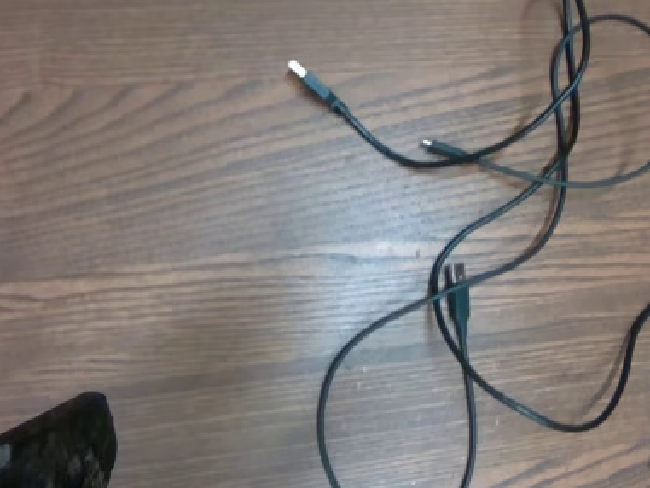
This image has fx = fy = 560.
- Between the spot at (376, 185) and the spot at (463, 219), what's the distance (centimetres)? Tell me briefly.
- 6.6 cm
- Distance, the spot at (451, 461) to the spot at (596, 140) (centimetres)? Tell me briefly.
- About 25.6 cm, straight-line.
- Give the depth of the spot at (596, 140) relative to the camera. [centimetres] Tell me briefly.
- Approximately 39.6 cm.
